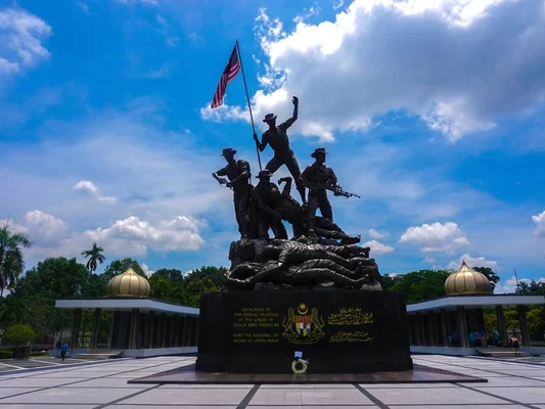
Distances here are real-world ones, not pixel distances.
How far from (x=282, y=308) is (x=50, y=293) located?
51931mm

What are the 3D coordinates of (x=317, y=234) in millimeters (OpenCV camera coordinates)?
(1517, 1016, 14759)

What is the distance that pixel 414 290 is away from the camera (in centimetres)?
5852

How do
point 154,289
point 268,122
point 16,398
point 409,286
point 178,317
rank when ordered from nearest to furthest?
point 16,398, point 268,122, point 178,317, point 154,289, point 409,286

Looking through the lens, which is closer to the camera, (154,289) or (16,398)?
(16,398)

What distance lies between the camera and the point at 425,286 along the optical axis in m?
57.1

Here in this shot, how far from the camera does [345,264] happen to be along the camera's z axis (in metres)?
13.4

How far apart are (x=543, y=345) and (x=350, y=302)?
36.2 metres

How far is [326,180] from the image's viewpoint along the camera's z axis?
15.1m

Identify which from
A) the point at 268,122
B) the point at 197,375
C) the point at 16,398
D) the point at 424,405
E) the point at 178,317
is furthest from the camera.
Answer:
the point at 178,317

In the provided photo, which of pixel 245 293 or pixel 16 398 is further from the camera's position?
pixel 245 293

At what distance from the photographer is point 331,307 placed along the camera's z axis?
12200 mm

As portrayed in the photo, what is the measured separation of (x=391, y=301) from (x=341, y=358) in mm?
2134

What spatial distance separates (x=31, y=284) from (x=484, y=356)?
63.4 m

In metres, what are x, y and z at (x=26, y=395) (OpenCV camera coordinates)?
(-5.21, 4.04, 9.42)

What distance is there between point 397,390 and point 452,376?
2.74 metres

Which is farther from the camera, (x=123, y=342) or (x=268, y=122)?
(x=123, y=342)

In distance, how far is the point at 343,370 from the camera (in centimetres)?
1170

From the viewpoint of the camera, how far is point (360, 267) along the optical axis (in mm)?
13131

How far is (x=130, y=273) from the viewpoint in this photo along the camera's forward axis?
96.5ft

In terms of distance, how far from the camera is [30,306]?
47.0 metres

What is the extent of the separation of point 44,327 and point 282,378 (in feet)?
139

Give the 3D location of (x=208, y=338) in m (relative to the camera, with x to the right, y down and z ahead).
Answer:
(-1.81, 3.78, 12.40)
